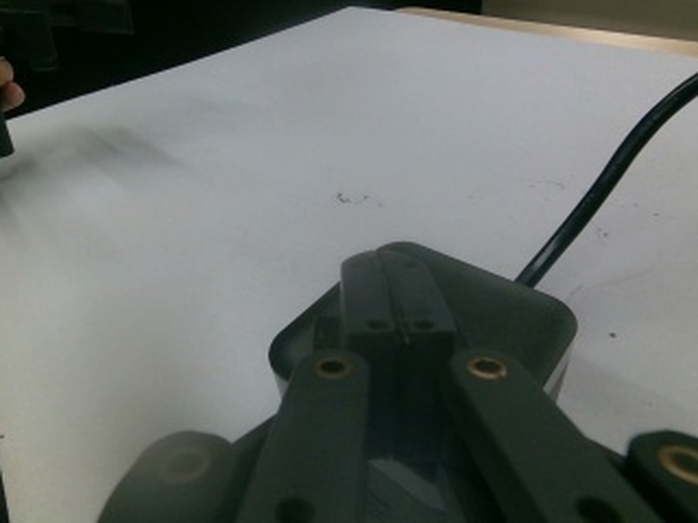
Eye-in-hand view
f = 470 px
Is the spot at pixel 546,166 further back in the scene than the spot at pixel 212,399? yep
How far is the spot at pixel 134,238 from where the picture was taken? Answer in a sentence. From the lens, the spot at pixel 134,238 is about 26.9 cm away.
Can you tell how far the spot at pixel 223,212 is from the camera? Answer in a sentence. Relative to the camera, the spot at pixel 223,212 sits at a depth of 27.9 cm.
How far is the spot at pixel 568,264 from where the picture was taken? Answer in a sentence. The camera depth at the spot at pixel 568,264 is 21.1 cm.
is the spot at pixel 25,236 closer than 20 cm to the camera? nope
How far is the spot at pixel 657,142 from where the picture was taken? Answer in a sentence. Measured from the camera, the spot at pixel 657,142 is 27.8 cm away.
